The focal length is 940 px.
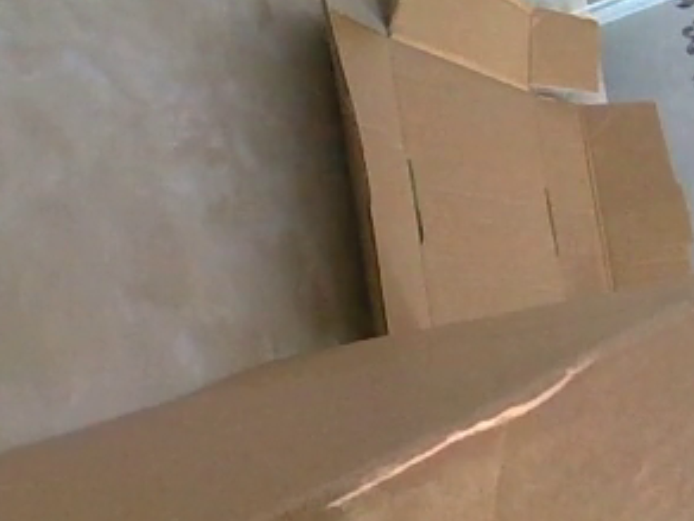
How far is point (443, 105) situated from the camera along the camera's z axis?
1.515 ft

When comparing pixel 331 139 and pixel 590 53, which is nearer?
pixel 331 139

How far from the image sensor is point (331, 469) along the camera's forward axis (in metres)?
0.104

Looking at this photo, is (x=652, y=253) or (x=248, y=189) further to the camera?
(x=652, y=253)

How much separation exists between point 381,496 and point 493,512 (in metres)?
0.025

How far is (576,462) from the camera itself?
0.469 feet

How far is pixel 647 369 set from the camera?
0.174 metres

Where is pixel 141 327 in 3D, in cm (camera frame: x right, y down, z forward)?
(-6.2, 2.0, 27.7)

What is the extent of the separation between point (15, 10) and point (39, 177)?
0.163 feet

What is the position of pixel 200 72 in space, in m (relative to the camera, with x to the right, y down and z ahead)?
(-0.051, -0.065, 0.325)

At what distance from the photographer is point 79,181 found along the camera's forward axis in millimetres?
269

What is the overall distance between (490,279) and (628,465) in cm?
31.3

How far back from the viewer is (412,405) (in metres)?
0.142

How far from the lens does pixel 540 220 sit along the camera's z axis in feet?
1.735

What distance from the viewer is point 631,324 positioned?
0.178 m

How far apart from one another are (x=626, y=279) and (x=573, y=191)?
0.064 m

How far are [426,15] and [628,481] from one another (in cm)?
33.0

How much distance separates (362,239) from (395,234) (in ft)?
0.098

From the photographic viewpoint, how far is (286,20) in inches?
14.76

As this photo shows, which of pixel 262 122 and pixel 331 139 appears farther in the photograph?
pixel 331 139

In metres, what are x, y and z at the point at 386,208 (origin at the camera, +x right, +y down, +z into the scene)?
(0.014, -0.020, 0.375)

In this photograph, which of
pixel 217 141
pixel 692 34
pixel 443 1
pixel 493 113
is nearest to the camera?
pixel 217 141

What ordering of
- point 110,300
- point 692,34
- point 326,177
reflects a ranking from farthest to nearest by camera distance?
point 692,34 > point 326,177 > point 110,300
